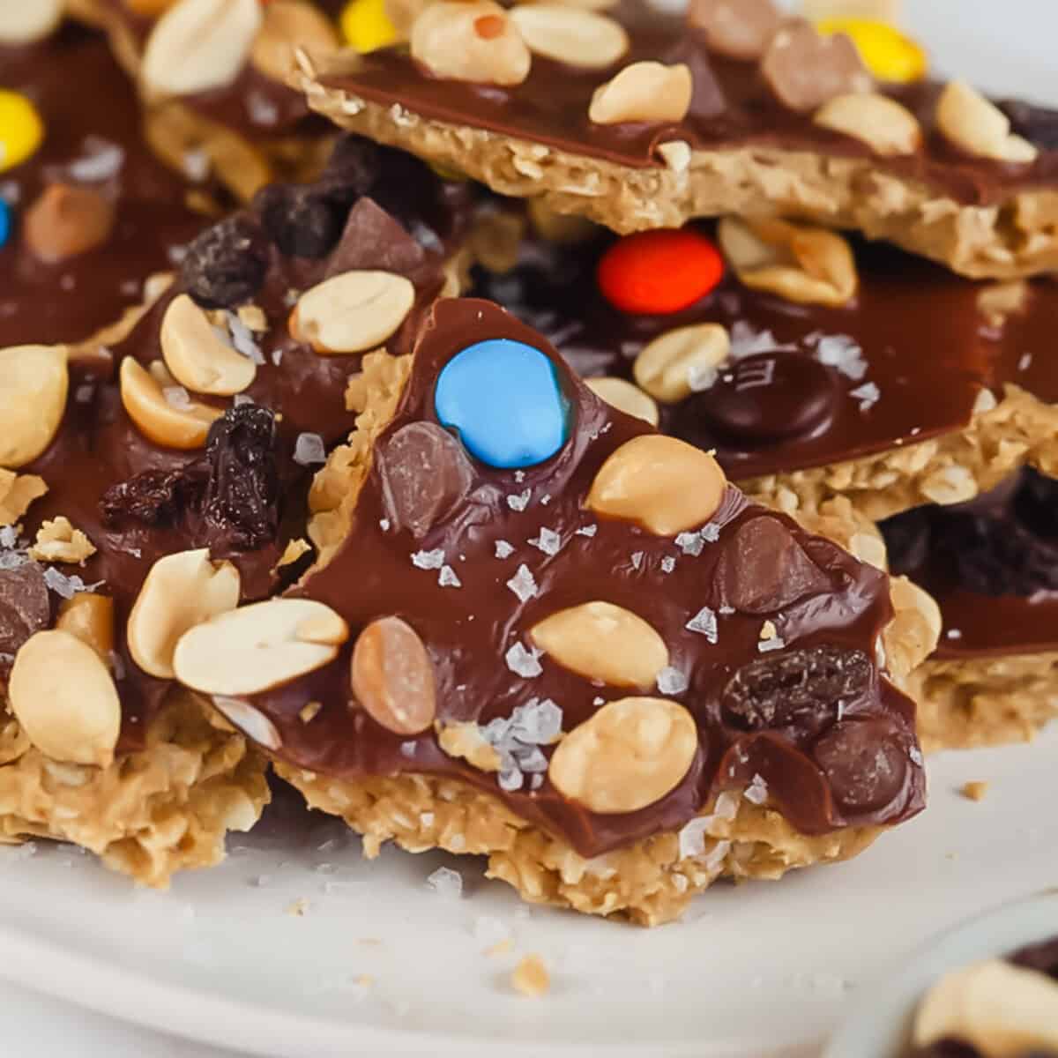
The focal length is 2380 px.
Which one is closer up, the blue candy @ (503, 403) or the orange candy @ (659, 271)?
blue candy
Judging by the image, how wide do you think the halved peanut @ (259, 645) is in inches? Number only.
0.3
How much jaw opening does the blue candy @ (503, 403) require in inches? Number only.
0.5
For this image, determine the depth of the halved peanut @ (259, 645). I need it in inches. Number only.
8.4
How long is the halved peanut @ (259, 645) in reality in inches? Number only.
0.6
